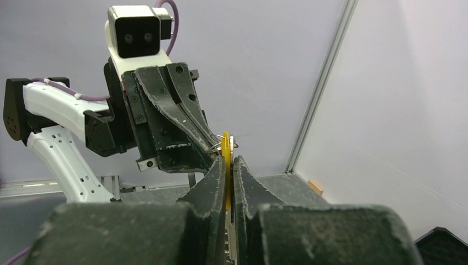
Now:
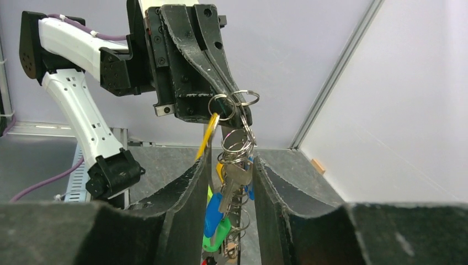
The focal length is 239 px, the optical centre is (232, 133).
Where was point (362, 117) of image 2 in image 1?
[350, 133]
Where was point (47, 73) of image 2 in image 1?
[31, 133]
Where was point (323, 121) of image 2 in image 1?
[313, 141]
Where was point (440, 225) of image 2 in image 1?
on the gripper
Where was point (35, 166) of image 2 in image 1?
[22, 230]
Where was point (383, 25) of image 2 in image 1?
[352, 45]
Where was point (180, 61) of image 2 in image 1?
[157, 116]
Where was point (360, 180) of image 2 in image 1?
[359, 195]
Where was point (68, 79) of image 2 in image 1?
[53, 136]
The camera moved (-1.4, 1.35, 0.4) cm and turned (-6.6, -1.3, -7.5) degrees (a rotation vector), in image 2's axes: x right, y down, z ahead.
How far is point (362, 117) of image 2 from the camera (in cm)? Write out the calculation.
Same point in image 1: (350, 133)
Lens distortion: small
With the camera's turn undone = (350, 133) rotated by (6.6, 1.3, 7.5) degrees = (358, 121)
Parallax in x = 358 − 362 = -4 px, too small to triangulate
Depth ≈ 83.0 cm
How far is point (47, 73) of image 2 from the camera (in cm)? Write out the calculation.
Same point in image 1: (31, 133)
Lens distortion: small
With the camera's turn undone = (31, 133) rotated by (6.6, 1.3, 7.5) degrees = (41, 80)
Parallax in y = 80 − 73 = 7 px, too small to triangulate
Depth ≈ 43.3 cm
